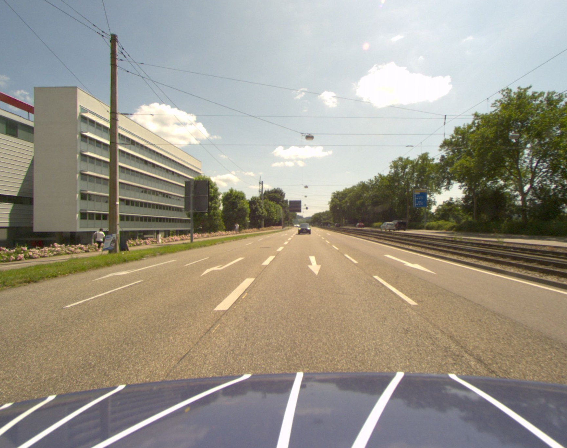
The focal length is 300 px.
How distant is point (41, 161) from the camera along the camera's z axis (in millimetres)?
53254

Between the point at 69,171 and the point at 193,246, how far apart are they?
143ft

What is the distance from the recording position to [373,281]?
8206 millimetres

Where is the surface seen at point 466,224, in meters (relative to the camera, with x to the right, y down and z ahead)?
(27.51, 0.04, 42.71)

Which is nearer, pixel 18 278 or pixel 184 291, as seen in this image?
pixel 184 291

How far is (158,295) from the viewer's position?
756 cm

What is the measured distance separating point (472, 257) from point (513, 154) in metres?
26.7

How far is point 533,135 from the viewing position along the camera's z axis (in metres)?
30.2

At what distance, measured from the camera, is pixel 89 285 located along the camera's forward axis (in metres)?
9.32

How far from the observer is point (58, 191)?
2085 inches

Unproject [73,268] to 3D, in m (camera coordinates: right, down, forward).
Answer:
(-8.02, 1.71, 11.95)

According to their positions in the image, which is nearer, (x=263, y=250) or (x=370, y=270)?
(x=370, y=270)

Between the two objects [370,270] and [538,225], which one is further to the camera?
[538,225]

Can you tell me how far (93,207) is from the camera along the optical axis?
56203mm

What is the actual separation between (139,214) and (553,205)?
7173 centimetres

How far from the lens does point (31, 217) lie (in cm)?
6320

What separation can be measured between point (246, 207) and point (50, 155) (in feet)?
114

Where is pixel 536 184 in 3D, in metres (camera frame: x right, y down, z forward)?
(28.02, -4.29, 31.03)

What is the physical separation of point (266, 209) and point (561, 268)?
187 feet

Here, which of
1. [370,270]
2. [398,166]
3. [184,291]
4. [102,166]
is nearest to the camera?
[184,291]

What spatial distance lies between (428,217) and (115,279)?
70339 mm

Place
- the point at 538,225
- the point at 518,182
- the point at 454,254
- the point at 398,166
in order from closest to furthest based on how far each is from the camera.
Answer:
the point at 454,254 < the point at 538,225 < the point at 518,182 < the point at 398,166

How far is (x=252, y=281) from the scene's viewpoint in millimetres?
8743
